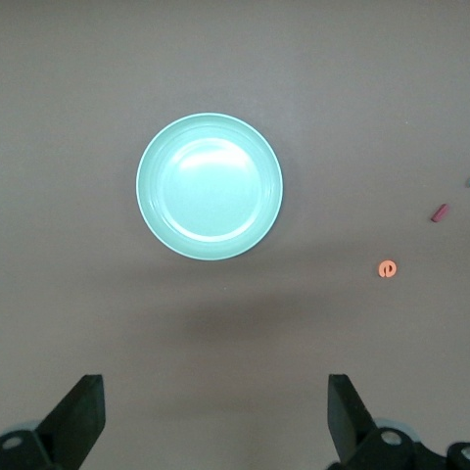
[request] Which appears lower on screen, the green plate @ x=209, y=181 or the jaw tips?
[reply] The jaw tips.
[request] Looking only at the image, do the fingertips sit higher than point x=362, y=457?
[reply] Yes.
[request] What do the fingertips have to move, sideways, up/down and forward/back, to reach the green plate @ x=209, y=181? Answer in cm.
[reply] Left: 3.5 centimetres, then up: 11.0 centimetres, then forward: 37.8 centimetres.
